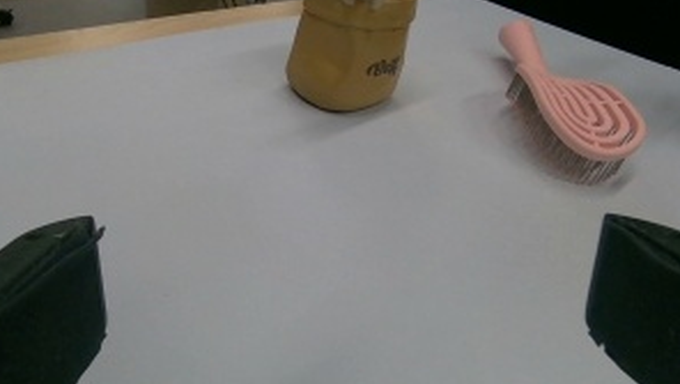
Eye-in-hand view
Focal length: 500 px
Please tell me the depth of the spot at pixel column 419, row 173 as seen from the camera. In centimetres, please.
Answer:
30.9 cm
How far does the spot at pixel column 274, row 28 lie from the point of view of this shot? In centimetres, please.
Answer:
47.5 cm
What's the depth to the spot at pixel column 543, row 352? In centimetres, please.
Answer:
21.2 cm
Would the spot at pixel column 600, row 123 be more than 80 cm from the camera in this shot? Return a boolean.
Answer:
False
